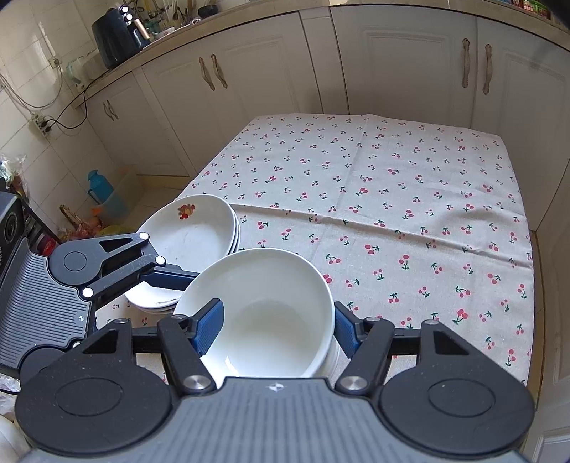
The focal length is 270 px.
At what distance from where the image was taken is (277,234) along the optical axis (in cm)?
34.1

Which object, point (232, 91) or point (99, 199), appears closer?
point (232, 91)

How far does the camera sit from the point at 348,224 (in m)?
0.31

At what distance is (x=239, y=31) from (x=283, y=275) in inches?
31.69

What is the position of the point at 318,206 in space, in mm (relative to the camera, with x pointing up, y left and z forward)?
(51, -56, 351)

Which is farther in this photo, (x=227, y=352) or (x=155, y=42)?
(x=155, y=42)

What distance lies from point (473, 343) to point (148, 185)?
73.61 inches

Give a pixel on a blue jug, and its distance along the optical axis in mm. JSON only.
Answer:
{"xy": [99, 185], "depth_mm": 1365}

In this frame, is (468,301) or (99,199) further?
(99,199)

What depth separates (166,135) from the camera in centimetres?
116.8

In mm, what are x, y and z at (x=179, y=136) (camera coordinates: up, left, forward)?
(519, 471, 1141)

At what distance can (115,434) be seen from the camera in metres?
0.03

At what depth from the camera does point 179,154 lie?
1.25 metres

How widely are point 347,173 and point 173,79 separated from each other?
0.90 m

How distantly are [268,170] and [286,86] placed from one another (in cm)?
47.2

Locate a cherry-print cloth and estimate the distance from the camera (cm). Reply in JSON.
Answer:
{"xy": [392, 199], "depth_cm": 32.4}

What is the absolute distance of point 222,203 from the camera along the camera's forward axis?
34.1cm

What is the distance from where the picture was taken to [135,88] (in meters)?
0.96

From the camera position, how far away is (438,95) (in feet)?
1.74
